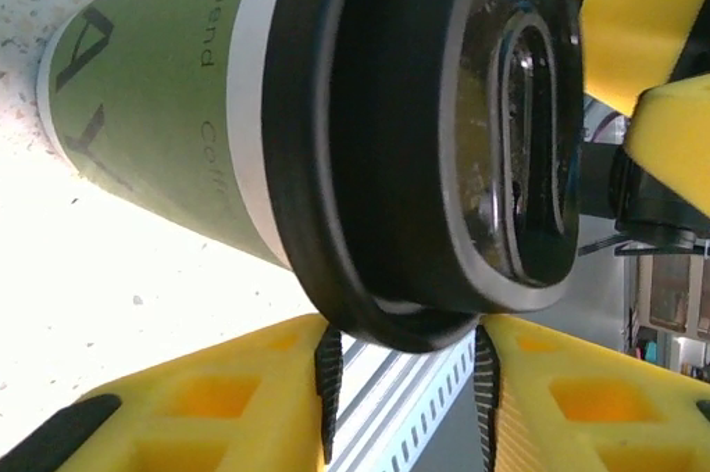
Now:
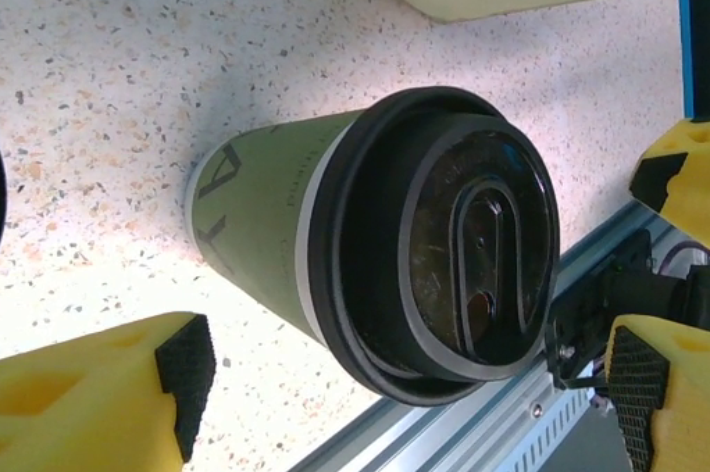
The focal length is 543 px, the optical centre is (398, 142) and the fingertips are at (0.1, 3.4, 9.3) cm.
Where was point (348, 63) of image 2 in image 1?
out of view
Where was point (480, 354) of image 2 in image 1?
[529, 274]
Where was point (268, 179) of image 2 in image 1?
[162, 36]
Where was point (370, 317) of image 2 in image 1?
[373, 235]
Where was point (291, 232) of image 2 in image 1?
[216, 107]
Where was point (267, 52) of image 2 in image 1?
out of view
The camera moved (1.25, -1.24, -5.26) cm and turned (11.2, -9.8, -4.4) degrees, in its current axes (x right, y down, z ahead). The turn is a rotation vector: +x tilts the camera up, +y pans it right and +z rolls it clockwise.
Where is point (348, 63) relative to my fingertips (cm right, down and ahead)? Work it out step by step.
Same point in image 1: out of view, so can't triangulate
Estimated depth ≈ 27.4 cm
Right of the camera = (x − centre x) × depth / focal length = (348 − 398) × 27.4 / 543 = -2.5 cm
Down from the camera = (y − centre y) × depth / focal length = (63 − 142) × 27.4 / 543 = -4.0 cm
From the fingertips = (right, down, depth) − fingertips = (-2.5, -4.0, 27.4) − (0.1, 3.4, 9.3) = (-2.6, -7.4, 18.1) cm
Between the fingers? no
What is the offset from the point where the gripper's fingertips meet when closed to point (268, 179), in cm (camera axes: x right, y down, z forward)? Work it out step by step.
Same point in image 1: (162, 36)
Lens distortion: small
With the camera's turn undone = (162, 36) rotated by (-11.2, 9.8, 4.4) degrees = (274, 133)
Disparity in y = 133 − 179 = -46 px
Pixels from centre = 133 − 142 = -9 px
Depth = (focal length × move down − pixels from centre × move ahead) / disparity = (543 × (-1.24) − (-9) × (-5.26)) / (-46) = (-673.32 − 47.34) / (-46) = -720.66 / (-46) = 15.7 cm
Right of the camera = (x − centre x) × depth / focal length = (268 − 398) × 15.7 / 543 = -3.8 cm
Down from the camera = (y − centre y) × depth / focal length = (179 − 142) × 15.7 / 543 = 1.1 cm
From the fingertips = (right, down, depth) − fingertips = (-3.8, 1.1, 15.7) − (0.1, 3.4, 9.3) = (-3.9, -2.3, 6.4) cm
Between the fingers? no
